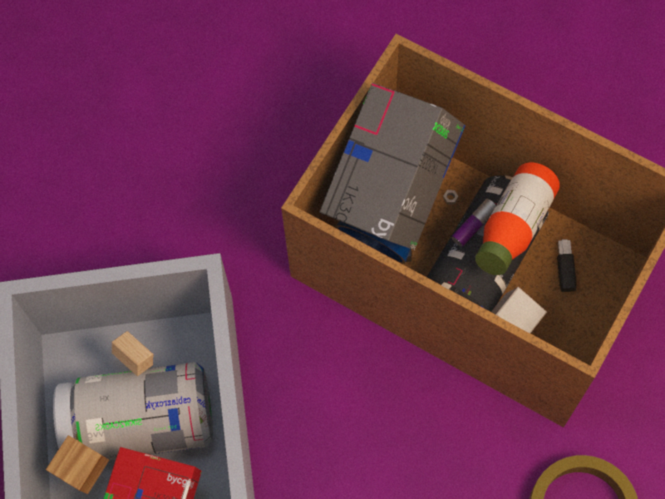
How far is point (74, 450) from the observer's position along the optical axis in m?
1.106

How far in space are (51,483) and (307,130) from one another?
434 millimetres

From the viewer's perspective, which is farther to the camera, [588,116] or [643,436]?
[588,116]

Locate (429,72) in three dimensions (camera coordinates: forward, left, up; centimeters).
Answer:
(118.7, -8.9, 16.3)

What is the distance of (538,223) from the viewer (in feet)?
3.824

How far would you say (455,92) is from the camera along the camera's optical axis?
1.192 m

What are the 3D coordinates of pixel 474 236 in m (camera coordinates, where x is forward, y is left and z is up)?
(1.206, -0.133, 0.012)

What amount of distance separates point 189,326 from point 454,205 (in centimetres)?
29.0

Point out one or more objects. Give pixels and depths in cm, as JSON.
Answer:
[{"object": "cube", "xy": [519, 309], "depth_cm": 117.6}, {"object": "block", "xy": [132, 353], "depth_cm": 115.4}]

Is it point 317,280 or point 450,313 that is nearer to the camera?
point 450,313

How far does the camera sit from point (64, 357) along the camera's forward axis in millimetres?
1241

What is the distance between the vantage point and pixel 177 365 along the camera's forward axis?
1.176 metres

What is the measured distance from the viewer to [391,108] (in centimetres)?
111.8

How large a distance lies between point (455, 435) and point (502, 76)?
0.386 meters

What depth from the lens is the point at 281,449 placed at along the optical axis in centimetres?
120.7

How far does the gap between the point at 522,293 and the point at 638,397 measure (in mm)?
158

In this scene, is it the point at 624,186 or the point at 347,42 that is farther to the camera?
the point at 347,42

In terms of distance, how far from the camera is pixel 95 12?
1.386 m
